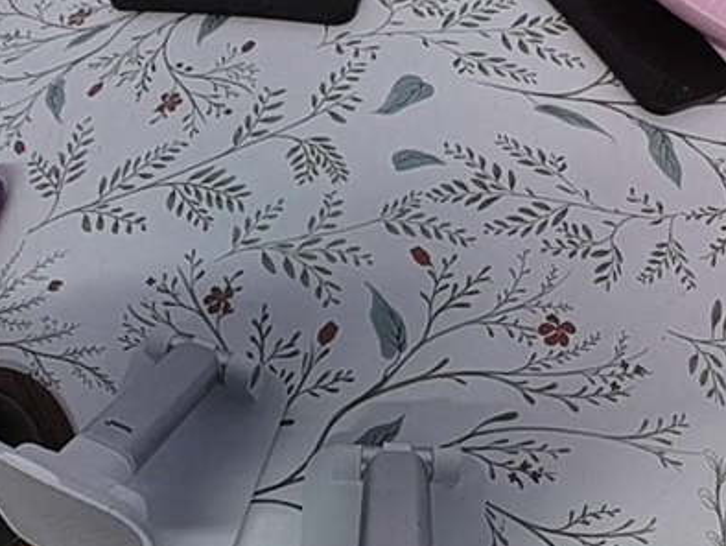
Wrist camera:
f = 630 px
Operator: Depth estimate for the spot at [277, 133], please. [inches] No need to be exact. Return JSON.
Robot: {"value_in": 11}
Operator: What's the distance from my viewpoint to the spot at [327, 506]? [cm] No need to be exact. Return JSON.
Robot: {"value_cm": 21}
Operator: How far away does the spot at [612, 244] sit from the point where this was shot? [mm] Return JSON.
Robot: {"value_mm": 261}
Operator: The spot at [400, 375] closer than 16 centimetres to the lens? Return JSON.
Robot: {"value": false}
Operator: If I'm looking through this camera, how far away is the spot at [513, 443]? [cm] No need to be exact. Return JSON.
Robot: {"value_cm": 23}
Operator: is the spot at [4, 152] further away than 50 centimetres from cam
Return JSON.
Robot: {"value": false}
